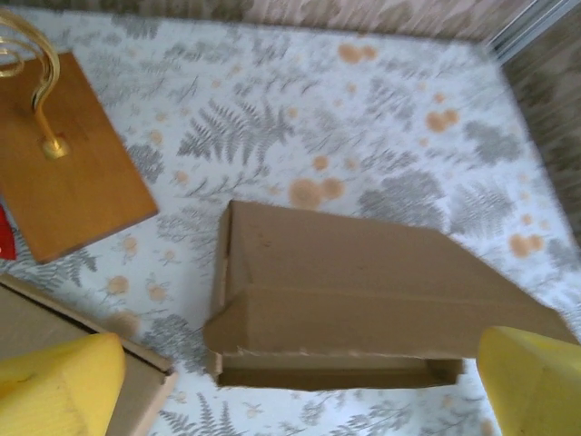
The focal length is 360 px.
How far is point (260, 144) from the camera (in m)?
0.460
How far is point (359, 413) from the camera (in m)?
0.396
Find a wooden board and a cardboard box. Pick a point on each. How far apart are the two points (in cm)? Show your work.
Wooden board: pixel (67, 202), depth ≈ 34.7 cm
Cardboard box: pixel (329, 302), depth ≈ 22.9 cm
Difference in the image plane ≈ 25.7 cm
Depth difference = 34.7 - 22.9 = 11.8 cm
Total distance = √(difference in the image plane² + depth difference²) = √(25.7² + 11.8²) = 28.3 cm
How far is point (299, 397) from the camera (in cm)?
38.1
